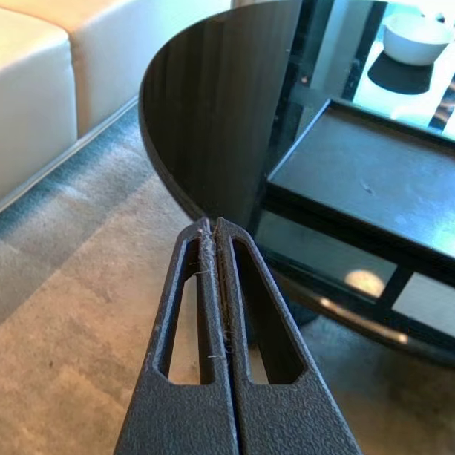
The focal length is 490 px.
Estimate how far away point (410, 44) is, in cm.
84.3
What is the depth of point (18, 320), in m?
0.985
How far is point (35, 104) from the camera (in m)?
0.972
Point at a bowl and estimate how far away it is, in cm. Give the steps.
Location: (416, 38)
Edge pixels: (384, 32), (444, 47)
Size in the image = sqrt((444 - 384)^2 + (47 - 32)^2) = 62 px
Physical size: about 10.4 cm
Distance = focal length * physical size / size in the image = 490 * 10.4 / 62 = 82.2 cm
